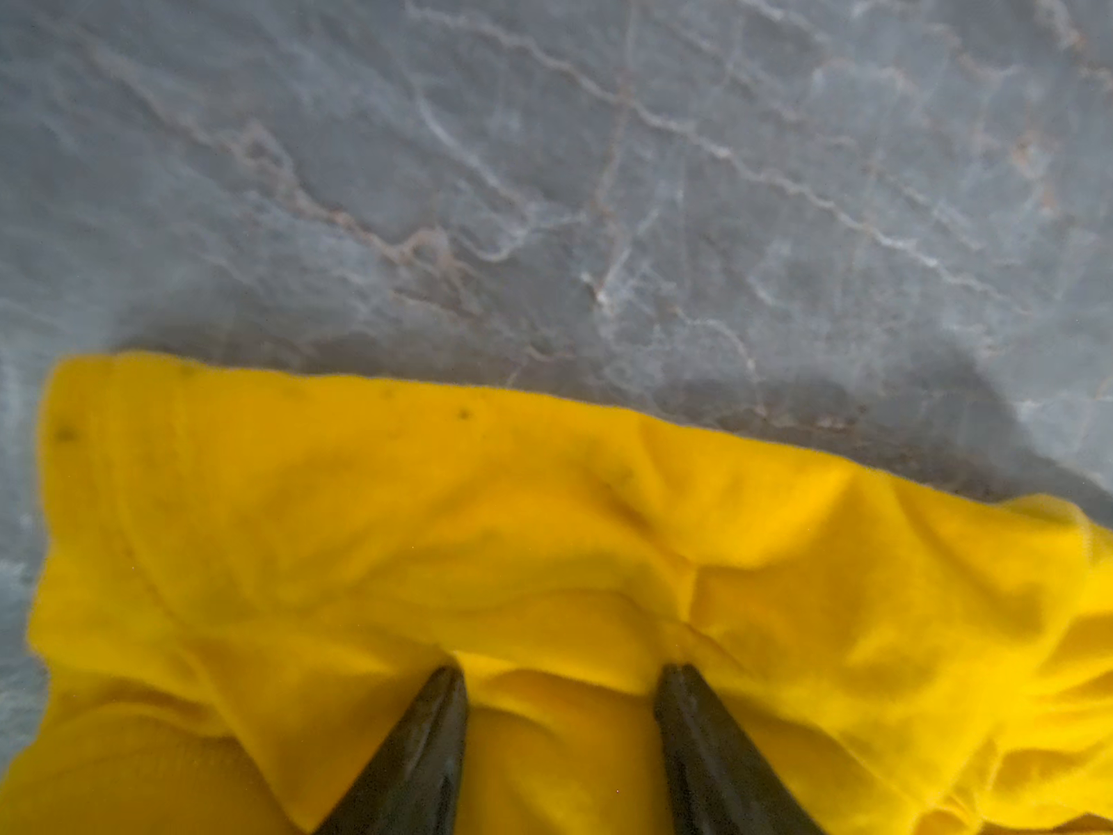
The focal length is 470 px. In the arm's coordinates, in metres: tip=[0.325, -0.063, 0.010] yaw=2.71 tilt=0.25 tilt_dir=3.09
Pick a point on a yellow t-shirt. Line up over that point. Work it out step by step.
Yellow t-shirt: at (966, 668)
Spot straight below the gripper: (562, 684)
Offset right in the image ≈ 0.077 m
Offset up in the image ≈ 0.006 m
Image right, in the arm's axes = (cos(yaw), sin(yaw)) = (cos(2.71), sin(2.71)) = (-0.908, 0.418)
Image up, in the arm's axes = (-sin(yaw), cos(yaw)) = (-0.418, -0.908)
Move = offset right × image right + offset up × image up = 0.077 × (-0.908, 0.418) + 0.006 × (-0.418, -0.908) = (-0.072, 0.027) m
New position = tip + move = (0.325, -0.063) + (-0.072, 0.027) = (0.253, -0.036) m
Distance to move = √((-0.072)² + 0.027²) = 0.077 m
Lined up already (within 0.02 m)? 0.077 ≥ 0.02, so no
